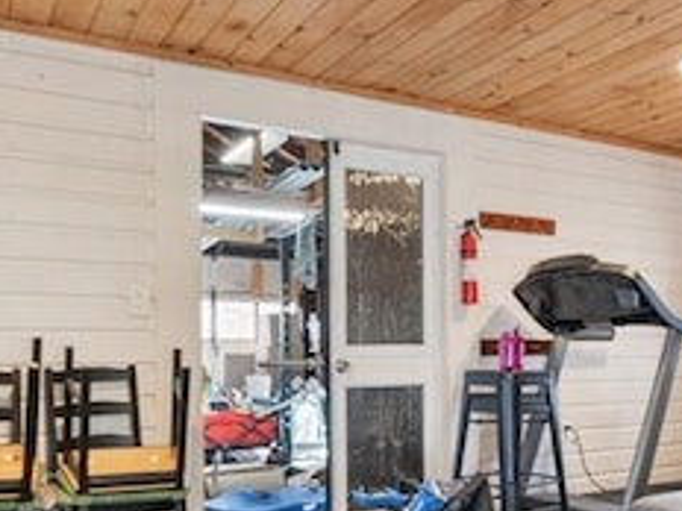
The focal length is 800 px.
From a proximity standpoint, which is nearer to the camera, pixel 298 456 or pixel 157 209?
pixel 157 209

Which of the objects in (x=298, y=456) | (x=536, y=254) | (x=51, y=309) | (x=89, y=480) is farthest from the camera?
(x=298, y=456)

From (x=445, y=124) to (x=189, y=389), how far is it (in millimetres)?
2031

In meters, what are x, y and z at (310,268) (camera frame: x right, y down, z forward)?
(-0.18, 0.13, 5.94)

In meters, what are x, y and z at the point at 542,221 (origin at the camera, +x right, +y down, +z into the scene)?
(1.19, -0.19, 4.61)

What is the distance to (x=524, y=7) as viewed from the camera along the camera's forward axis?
3.20 meters

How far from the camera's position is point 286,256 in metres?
6.99

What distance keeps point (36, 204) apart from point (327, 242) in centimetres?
130

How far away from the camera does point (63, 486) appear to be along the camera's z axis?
3.11 metres

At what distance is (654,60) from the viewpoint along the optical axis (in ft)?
11.9

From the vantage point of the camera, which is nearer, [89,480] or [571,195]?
[89,480]

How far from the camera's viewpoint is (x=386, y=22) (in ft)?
11.2

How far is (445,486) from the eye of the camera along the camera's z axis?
3.11m

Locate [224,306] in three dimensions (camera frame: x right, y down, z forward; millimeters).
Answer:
(-1096, 567, 8380)

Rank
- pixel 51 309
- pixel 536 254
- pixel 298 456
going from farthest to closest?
pixel 298 456 > pixel 536 254 > pixel 51 309

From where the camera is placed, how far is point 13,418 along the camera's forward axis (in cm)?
328

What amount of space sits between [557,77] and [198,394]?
2.29m

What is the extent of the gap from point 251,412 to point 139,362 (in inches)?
106

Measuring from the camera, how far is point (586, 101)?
429 centimetres

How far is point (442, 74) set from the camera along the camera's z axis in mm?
4018

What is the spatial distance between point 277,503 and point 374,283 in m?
1.42

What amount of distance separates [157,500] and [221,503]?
1742 mm

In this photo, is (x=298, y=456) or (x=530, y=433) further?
(x=298, y=456)
